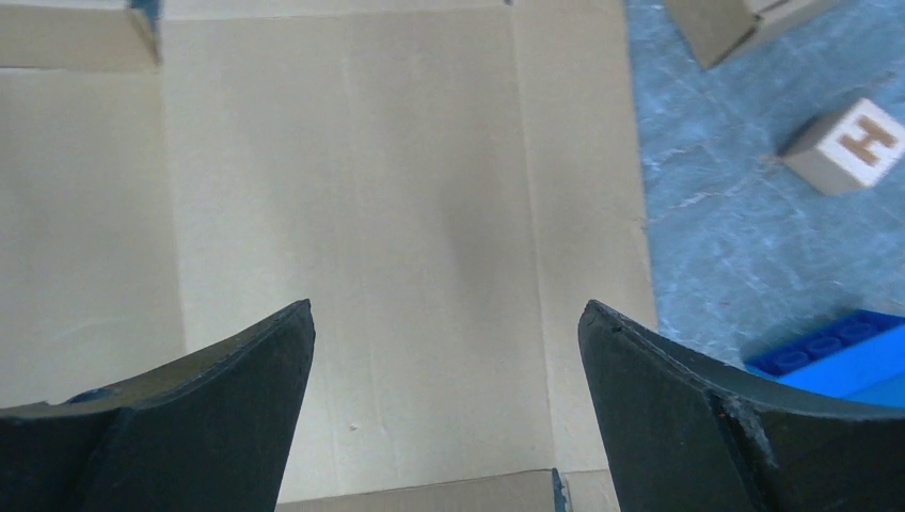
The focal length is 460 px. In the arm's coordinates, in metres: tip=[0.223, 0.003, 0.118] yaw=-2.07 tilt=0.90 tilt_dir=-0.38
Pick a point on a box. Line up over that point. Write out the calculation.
Box: pixel (391, 175)
Where the gripper would land: (477, 288)
Offset right in the picture ~ -0.050 m
Offset up in the picture ~ 0.064 m
Picture right, in the arm's axes = (cos(yaw), sin(yaw)) = (cos(-2.07), sin(-2.07)) = (-0.479, -0.878)
Picture up, in the arm's axes = (-sin(yaw), cos(yaw)) = (0.878, -0.479)
Move = offset right * picture right + offset up * picture up = -0.050 * (-0.479, -0.878) + 0.064 * (0.878, -0.479) = (0.080, 0.013) m
Goal = tip + move = (0.223, 0.003) + (0.080, 0.013) = (0.303, 0.016) m
Length of the move = sqrt(0.080**2 + 0.013**2) = 0.081 m
Lined up already (within 0.02 m)? 0.081 >= 0.02, so no
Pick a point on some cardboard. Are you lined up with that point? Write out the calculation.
Cardboard: pixel (111, 40)
Where the gripper would land: (477, 288)
Offset right in the picture ~ -0.229 m
Offset up in the picture ~ 0.153 m
Picture right, in the arm's axes = (cos(yaw), sin(yaw)) = (cos(-2.07), sin(-2.07)) = (-0.479, -0.878)
Picture up, in the arm's axes = (-sin(yaw), cos(yaw)) = (0.878, -0.479)
Move = offset right * picture right + offset up * picture up = -0.229 * (-0.479, -0.878) + 0.153 * (0.878, -0.479) = (0.244, 0.128) m
Goal = tip + move = (0.223, 0.003) + (0.244, 0.128) = (0.467, 0.131) m
Length of the move = sqrt(0.244**2 + 0.128**2) = 0.276 m
Lined up (within 0.02 m)? 0.276 >= 0.02, so no
